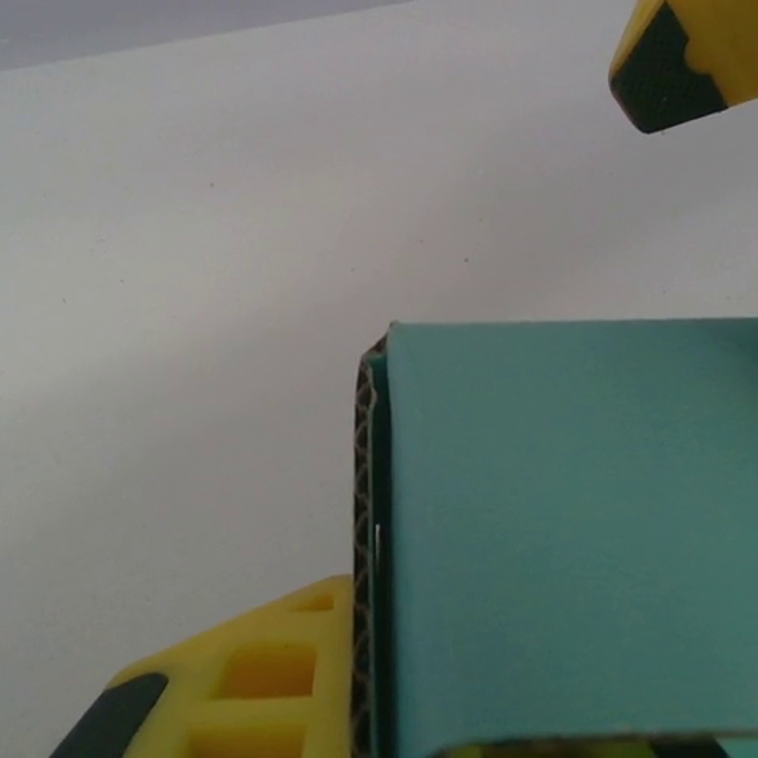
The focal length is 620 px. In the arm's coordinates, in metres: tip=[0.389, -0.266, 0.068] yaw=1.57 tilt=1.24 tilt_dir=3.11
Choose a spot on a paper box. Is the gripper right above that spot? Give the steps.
Paper box: at (621, 537)
Spot straight below the gripper: (375, 608)
Gap right in the image ≈ 0.024 m
Gap up in the image ≈ -0.005 m, after correcting for the viewing angle (in raw pixels, the point is above the landing spot)
Image right, in the arm's axes = (cos(yaw), sin(yaw)) = (cos(1.57), sin(1.57)) = (0.001, 1.000)
Image up, in the arm's axes = (-sin(yaw), cos(yaw)) = (-1.000, 0.001)
Move = gap right × image right + gap up × image up = 0.024 × (0.001, 1.000) + (-0.005) × (-1.000, 0.001) = (0.005, 0.024) m
Goal = tip + move = (0.389, -0.266) + (0.005, 0.024) = (0.394, -0.242) m
Length of the move = √(0.005² + 0.024²) = 0.025 m
Lined up (within 0.02 m)? 0.025 ≥ 0.02, so no
